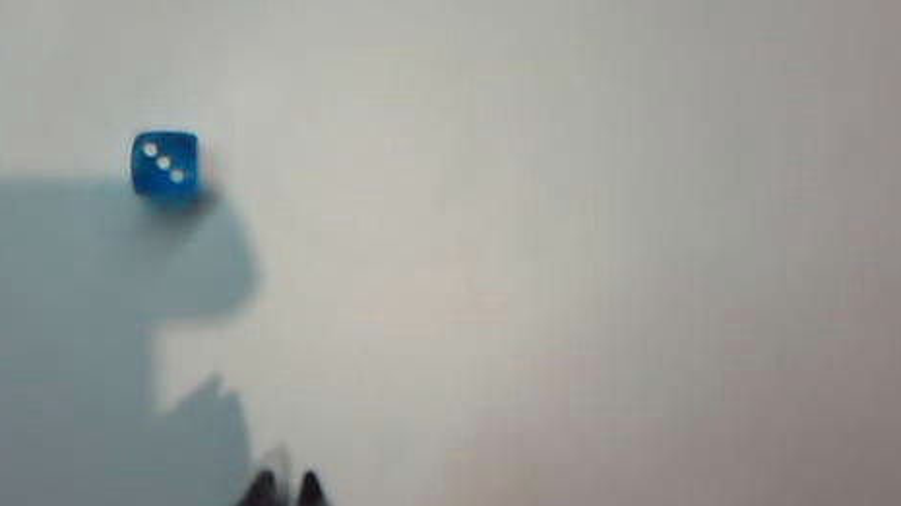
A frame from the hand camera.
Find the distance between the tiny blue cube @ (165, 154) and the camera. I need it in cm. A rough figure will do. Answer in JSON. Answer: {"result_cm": 16}
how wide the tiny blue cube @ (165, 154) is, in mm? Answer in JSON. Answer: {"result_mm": 11}
